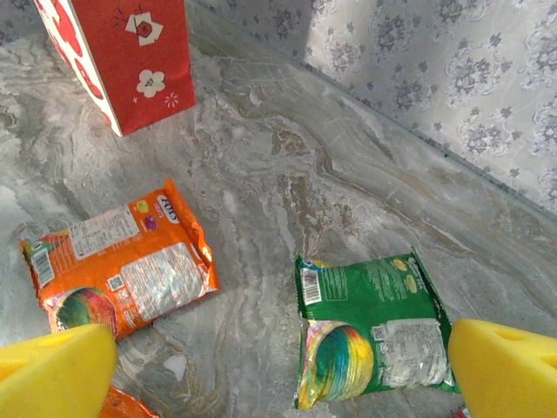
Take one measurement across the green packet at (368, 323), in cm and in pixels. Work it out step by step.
Physical span ≈ 11.0 cm
Endpoints: (362, 262), (375, 391)
Apparent span = √((375 - 362)² + (391 - 262)²) = 130 px
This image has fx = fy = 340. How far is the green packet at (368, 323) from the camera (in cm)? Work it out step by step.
Distance = focal length · physical span / apparent span = 340 · 11.0 / 130 = 28.8 cm
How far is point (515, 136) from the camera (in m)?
0.418
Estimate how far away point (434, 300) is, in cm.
32.8
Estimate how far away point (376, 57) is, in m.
0.476
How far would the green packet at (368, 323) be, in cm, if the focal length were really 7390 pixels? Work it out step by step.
Distance = focal length · physical span / apparent span = 7390 · 11.0 / 130 = 625.3 cm
